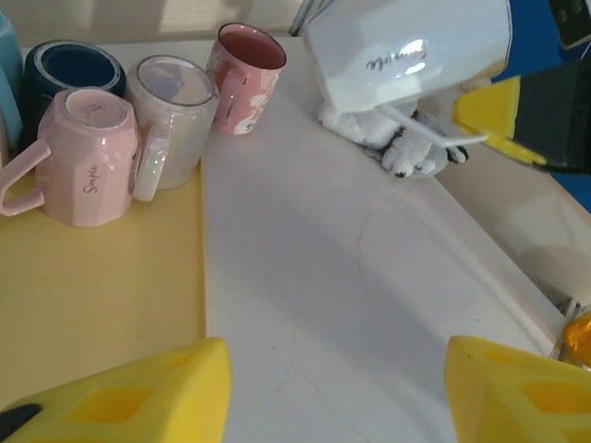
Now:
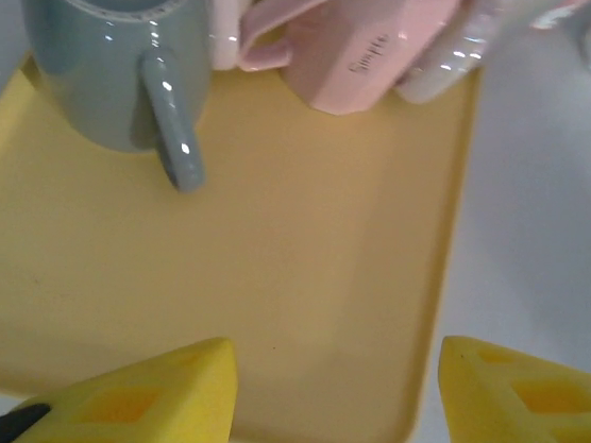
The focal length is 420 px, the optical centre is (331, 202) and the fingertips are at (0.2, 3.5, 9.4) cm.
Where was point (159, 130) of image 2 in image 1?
out of view
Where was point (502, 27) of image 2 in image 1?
[177, 141]
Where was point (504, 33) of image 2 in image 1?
[189, 143]
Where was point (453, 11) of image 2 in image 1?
[137, 141]
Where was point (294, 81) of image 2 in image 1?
[54, 212]
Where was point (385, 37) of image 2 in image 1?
[95, 166]
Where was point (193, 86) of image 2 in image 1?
out of view
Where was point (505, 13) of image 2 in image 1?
[172, 134]
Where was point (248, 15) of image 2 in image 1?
out of view
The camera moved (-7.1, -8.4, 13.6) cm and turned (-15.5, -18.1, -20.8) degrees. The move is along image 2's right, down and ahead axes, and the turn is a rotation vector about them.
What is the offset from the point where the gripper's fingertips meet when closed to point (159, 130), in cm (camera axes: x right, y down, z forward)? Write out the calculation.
Same point in image 1: out of view, so can't triangulate
Depth ≈ 18.4 cm
Right of the camera = (x - centre x) × depth / focal length = (159 - 331) × 18.4 / 420 = -7.5 cm
Down from the camera = (y - centre y) × depth / focal length = (130 - 202) × 18.4 / 420 = -3.2 cm
Offset = (right, down, depth) - fingertips = (-7.5, -3.2, 18.4) - (0.2, 3.5, 9.4) = (-7.7, -6.7, 9.0) cm
Is that point where the fingertips would close? no
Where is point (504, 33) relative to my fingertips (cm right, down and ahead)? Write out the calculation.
Same point in image 1: (189, 143)
Lens distortion: small
Corrected for the turn = (189, 143) rotated by (15.5, 18.1, 20.8) degrees = (371, 1)
Shift in x = 371 - 504 = -133 px
Pixels from centre = 371 - 331 = 40 px
Depth = (focal length × move right - pixels from centre × move ahead) / shift = (420 × (-7.1) - 40 × 13.6) / (-133) = (-2982 - 544) / (-133) = -3526 / (-133) = 26.5 cm
Right of the camera ≈ 11.1 cm
Down from the camera ≈ -10.8 cm
Offset = (right, down, depth) - fingertips = (11.1, -10.8, 26.5) - (0.2, 3.5, 9.4) = (10.9, -14.3, 17.1) cm
Is that point where the fingertips would close? no
